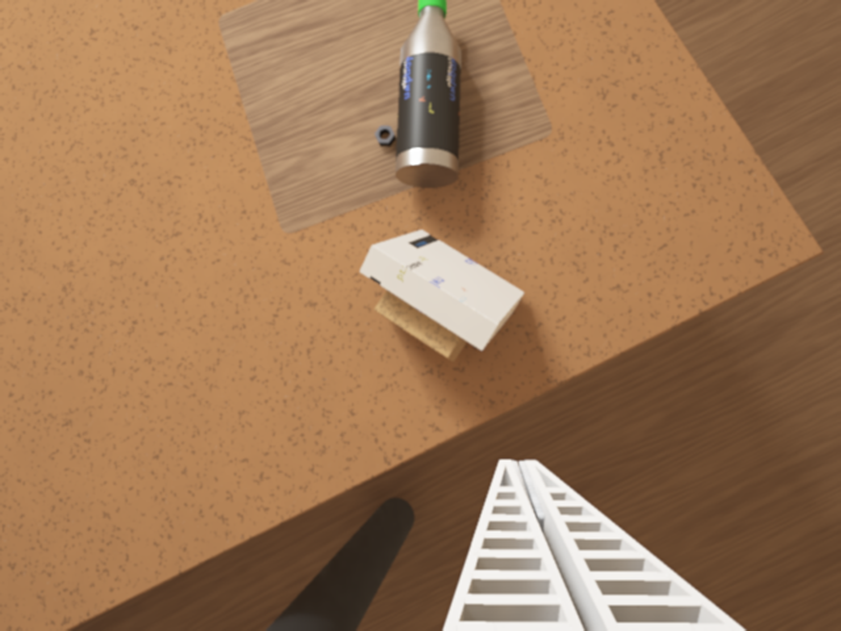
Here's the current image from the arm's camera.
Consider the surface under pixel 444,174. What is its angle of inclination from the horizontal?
90°
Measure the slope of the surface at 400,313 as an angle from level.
1°
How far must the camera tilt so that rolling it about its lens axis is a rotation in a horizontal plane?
11°
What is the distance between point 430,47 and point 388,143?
0.103 m
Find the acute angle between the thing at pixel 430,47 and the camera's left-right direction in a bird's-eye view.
88°
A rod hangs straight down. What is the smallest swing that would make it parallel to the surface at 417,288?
63°
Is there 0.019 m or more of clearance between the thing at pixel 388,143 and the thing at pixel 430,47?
no
